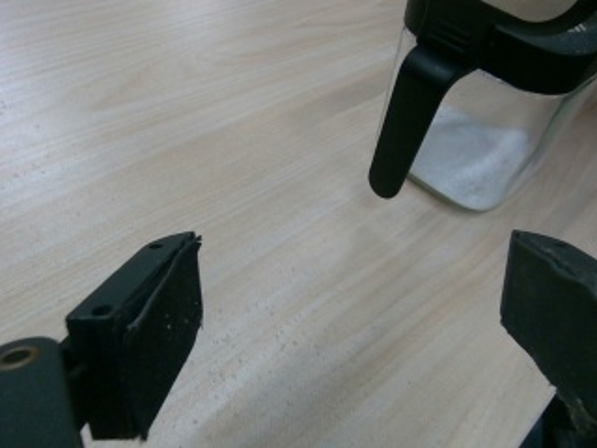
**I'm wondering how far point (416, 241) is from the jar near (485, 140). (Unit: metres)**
0.05 m

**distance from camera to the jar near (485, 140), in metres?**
0.16 m

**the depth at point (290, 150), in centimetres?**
21 cm

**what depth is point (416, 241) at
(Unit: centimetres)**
18 cm

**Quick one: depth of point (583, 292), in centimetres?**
7 cm

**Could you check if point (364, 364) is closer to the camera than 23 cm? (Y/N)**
Y

